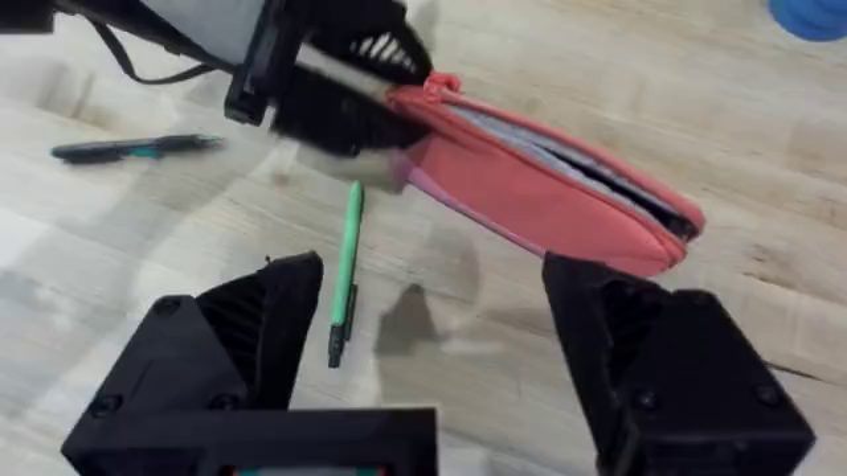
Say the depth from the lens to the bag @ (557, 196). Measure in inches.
12.0 in
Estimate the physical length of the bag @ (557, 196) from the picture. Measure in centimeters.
17.6 cm
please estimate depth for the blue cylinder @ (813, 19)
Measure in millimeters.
376 mm
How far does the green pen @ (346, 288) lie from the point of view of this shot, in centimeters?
37.3 cm
